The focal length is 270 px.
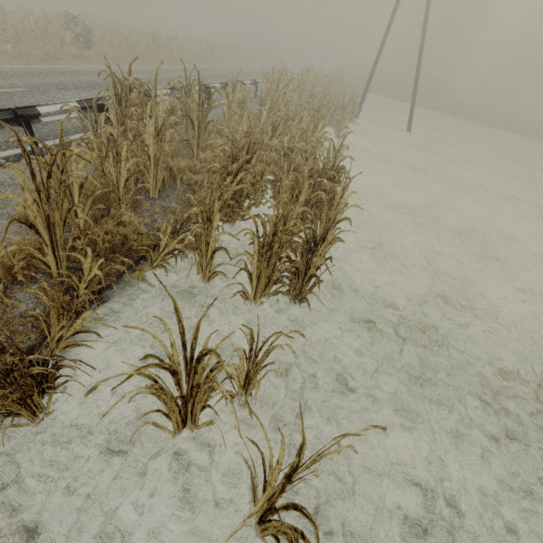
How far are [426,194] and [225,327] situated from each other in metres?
10.2

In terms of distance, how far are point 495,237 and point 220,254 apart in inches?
347

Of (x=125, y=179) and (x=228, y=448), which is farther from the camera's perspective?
(x=125, y=179)

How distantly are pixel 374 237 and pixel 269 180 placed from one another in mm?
3057

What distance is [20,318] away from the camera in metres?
3.03

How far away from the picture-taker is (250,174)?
479 centimetres

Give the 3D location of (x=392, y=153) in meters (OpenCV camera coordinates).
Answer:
(6.54, -6.36, 14.70)

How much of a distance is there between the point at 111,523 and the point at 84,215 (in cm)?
369

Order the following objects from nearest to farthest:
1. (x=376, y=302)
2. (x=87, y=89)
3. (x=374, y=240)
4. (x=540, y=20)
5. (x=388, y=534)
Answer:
(x=388, y=534), (x=376, y=302), (x=374, y=240), (x=87, y=89), (x=540, y=20)

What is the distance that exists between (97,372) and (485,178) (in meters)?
18.7

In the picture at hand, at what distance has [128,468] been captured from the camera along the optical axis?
2549 millimetres

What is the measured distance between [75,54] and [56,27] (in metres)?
1.30

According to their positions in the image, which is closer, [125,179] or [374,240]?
[125,179]

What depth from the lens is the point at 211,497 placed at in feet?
8.23

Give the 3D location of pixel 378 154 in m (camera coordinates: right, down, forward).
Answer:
(5.52, -6.00, 13.95)

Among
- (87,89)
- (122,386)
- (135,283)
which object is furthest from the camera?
(87,89)

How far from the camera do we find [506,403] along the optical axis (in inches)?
156

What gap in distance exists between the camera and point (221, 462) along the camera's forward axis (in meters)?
2.72

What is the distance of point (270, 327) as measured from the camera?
4.14 m

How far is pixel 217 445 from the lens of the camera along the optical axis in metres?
2.83

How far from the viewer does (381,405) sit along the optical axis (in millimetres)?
3527

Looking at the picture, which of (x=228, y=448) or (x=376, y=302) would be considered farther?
(x=376, y=302)
